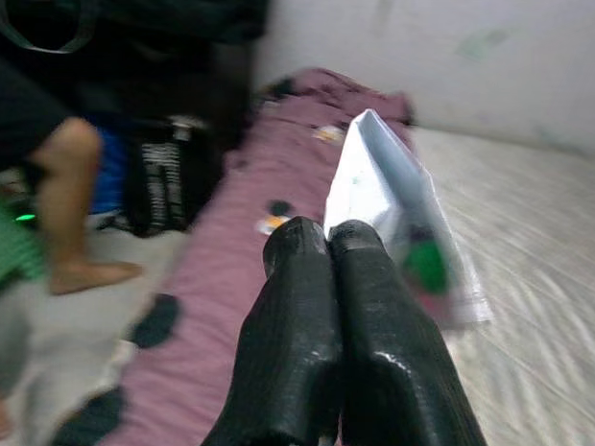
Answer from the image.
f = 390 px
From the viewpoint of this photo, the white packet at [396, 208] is 13.4 cm away.
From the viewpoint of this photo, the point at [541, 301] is 65.0 cm away.
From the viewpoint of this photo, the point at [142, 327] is 50.1 cm away.
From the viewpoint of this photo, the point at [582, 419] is 48.2 cm away.
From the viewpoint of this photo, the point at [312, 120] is 108.6 cm away.
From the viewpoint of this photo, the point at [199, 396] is 41.4 cm away.
